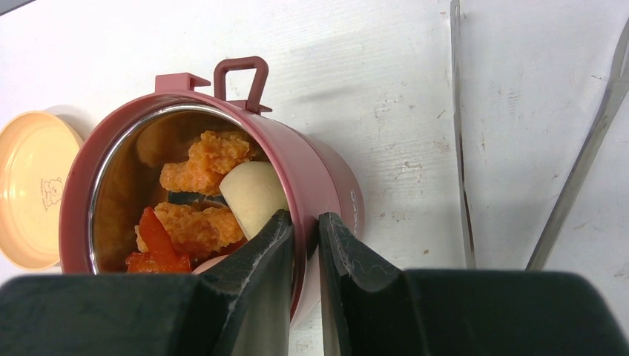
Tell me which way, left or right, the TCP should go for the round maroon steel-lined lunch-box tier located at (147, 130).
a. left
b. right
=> a
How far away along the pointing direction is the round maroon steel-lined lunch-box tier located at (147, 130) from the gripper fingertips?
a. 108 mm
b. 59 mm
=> b
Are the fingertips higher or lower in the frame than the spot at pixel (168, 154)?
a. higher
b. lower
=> b
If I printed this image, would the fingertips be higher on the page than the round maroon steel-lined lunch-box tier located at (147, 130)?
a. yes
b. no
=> b
